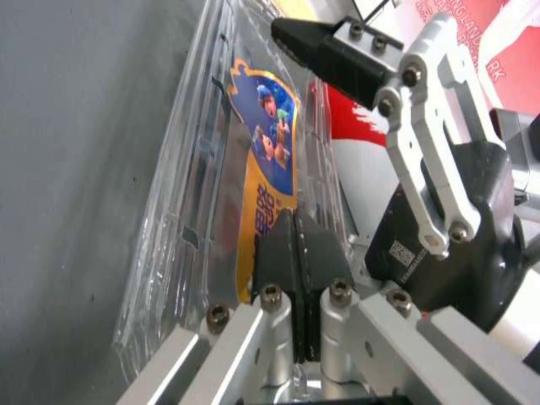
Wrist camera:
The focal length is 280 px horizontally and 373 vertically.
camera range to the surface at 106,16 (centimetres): 13.7
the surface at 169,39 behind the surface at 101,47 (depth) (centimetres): 4.2
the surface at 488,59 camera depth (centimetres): 21.5
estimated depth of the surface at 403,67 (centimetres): 9.7
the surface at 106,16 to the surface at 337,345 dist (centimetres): 15.6
